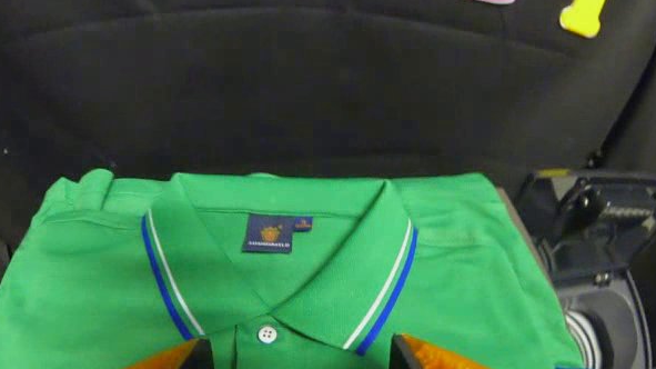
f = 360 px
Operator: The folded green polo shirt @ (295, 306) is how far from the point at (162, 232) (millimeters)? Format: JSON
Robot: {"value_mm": 96}
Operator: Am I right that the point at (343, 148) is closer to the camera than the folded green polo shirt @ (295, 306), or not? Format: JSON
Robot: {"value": false}
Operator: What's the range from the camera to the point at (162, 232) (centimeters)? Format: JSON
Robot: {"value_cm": 20}
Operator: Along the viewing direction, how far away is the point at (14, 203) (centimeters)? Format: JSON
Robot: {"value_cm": 71}
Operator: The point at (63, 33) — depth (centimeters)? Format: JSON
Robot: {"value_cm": 46}
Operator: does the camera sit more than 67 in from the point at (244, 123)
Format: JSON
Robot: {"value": false}
